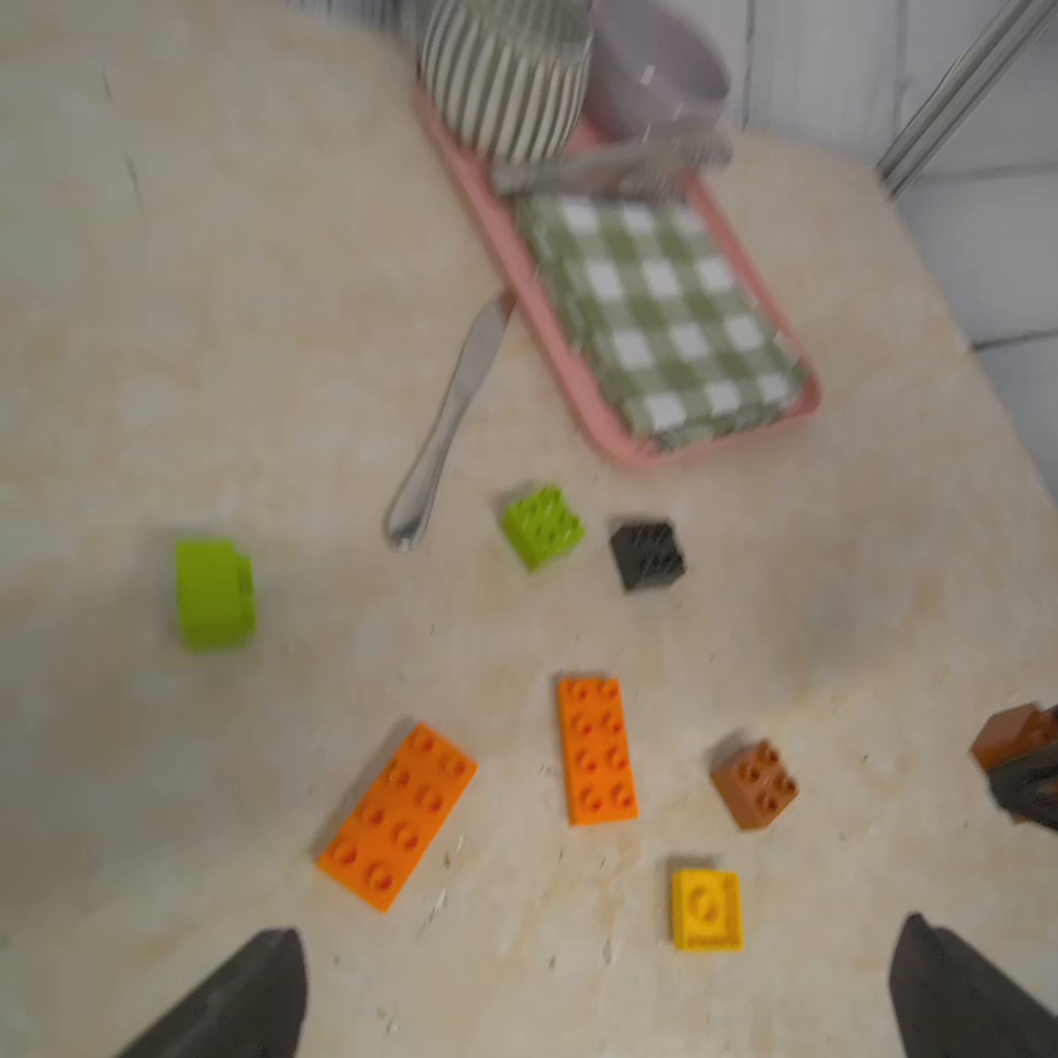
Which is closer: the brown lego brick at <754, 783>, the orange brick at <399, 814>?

the orange brick

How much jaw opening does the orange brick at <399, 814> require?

0.031 m

